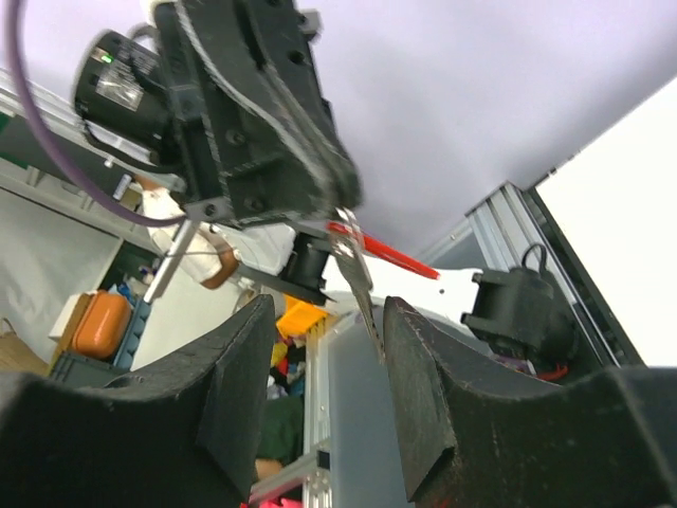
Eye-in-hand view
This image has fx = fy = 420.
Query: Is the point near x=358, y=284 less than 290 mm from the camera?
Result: Yes.
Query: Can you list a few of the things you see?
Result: Gripper fingers, a cable, metal rails, an orange object
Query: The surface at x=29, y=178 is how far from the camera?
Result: 2569 mm.
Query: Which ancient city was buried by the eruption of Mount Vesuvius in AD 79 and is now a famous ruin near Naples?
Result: Pompeii
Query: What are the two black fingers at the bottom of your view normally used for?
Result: Gripping and holding objects
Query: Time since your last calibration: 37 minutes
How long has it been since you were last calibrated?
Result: It has been 37 minutes since my last calibration.
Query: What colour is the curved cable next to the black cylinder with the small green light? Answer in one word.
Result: Purple
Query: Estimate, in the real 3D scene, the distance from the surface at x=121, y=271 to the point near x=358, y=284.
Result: 3011 mm.
